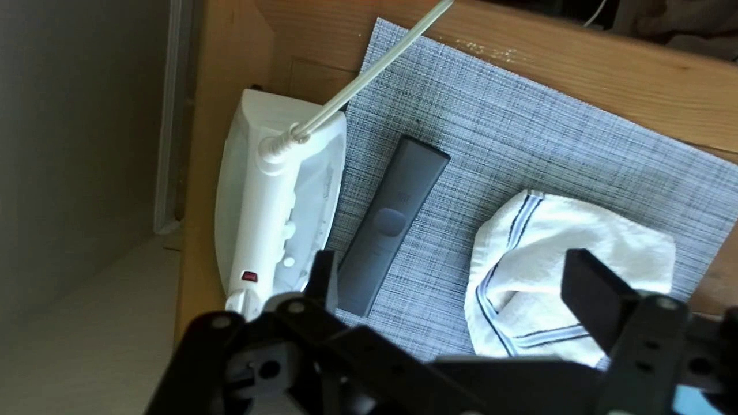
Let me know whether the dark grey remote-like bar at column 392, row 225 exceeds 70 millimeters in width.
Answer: no
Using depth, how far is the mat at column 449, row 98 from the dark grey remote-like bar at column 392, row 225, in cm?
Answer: 13.7
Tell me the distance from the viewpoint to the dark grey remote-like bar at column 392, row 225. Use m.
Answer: 0.421
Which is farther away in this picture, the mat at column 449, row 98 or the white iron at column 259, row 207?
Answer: mat
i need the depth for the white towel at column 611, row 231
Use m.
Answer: 0.438
